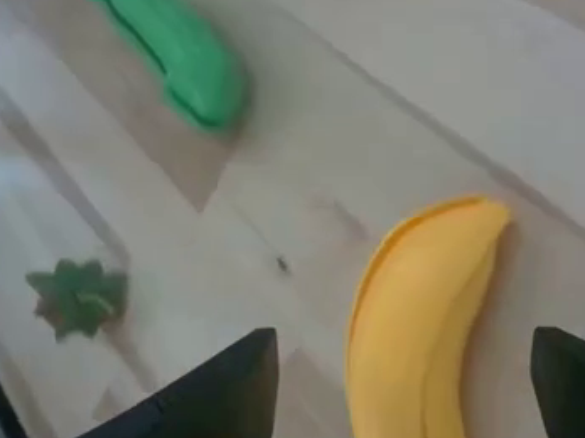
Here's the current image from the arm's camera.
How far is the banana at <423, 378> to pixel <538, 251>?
5.0 centimetres.

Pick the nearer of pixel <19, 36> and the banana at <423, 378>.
The banana at <423, 378>.

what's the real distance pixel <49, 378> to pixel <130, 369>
7.4 centimetres.

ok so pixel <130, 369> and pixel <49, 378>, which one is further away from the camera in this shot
Pixel <49, 378>.

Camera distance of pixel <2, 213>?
35.6 centimetres.

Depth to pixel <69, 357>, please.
30.3 centimetres.

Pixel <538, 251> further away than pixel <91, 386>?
No.

